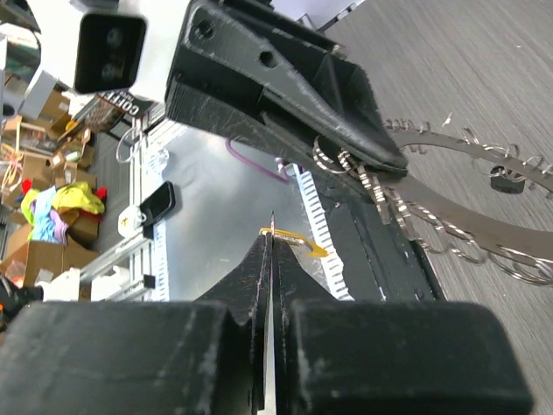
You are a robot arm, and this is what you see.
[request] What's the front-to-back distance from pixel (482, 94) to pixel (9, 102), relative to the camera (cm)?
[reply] approx. 12.3 cm
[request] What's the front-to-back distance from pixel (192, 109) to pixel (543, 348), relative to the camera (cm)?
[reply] approx. 15.7 cm
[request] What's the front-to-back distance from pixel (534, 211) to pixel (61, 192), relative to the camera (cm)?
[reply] approx. 203.7 cm
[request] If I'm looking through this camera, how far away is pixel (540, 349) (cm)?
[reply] approx. 34.0 cm
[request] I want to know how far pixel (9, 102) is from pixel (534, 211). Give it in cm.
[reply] approx. 78.8 cm
